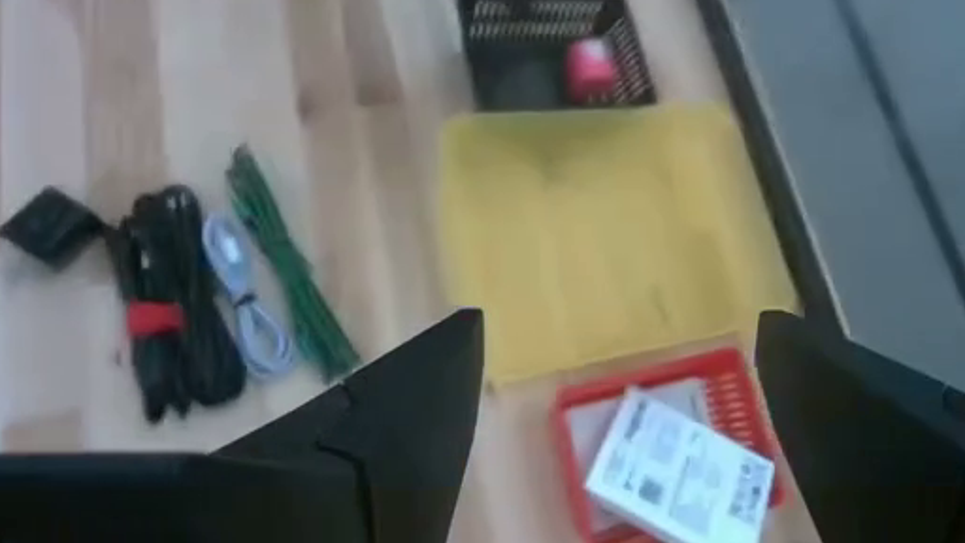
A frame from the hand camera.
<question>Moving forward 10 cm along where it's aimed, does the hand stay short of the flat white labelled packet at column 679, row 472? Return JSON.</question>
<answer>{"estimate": true}</answer>
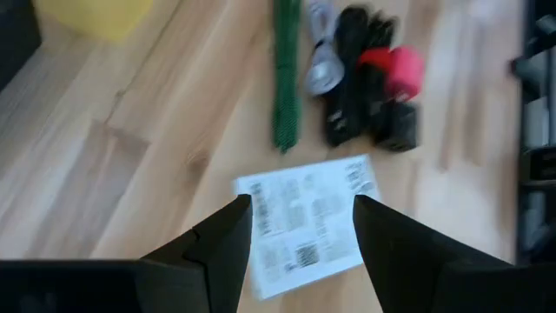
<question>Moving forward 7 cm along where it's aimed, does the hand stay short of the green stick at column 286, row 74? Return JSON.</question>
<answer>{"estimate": true}</answer>
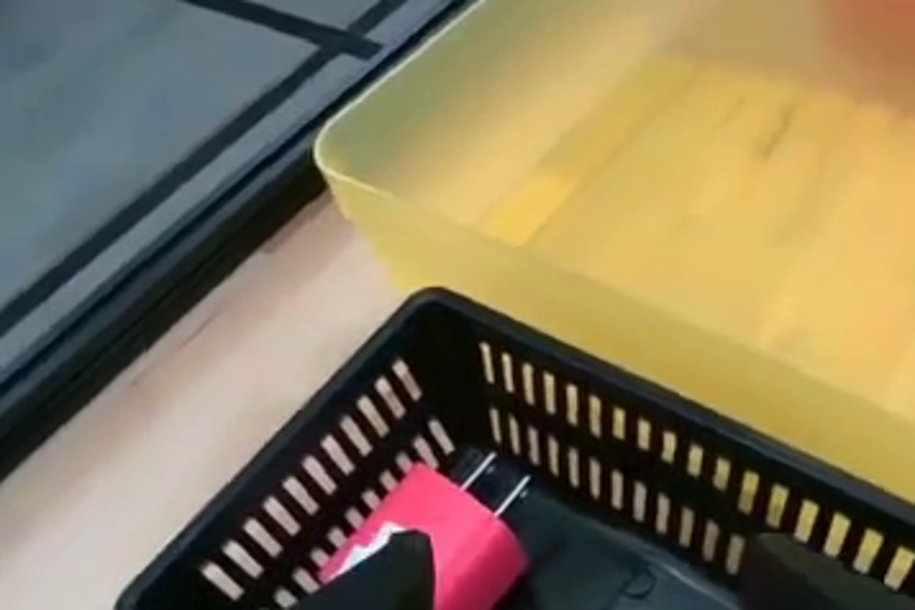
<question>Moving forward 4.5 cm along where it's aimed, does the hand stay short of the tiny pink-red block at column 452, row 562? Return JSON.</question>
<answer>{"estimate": true}</answer>
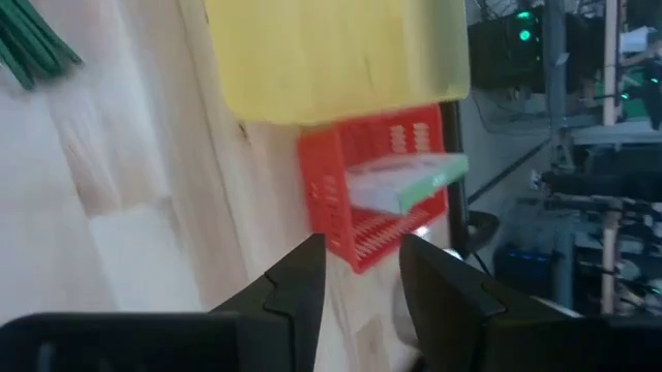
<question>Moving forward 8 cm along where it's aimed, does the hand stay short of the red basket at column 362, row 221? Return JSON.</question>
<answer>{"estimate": true}</answer>
